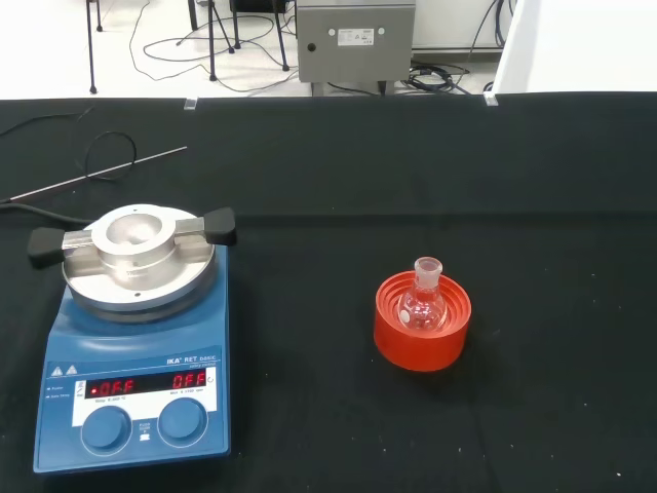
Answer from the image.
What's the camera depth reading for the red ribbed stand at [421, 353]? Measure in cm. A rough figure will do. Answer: 61
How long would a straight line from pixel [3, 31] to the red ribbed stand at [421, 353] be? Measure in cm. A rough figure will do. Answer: 306
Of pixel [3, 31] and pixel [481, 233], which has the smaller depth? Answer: pixel [481, 233]
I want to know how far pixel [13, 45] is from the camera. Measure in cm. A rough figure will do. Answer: 284
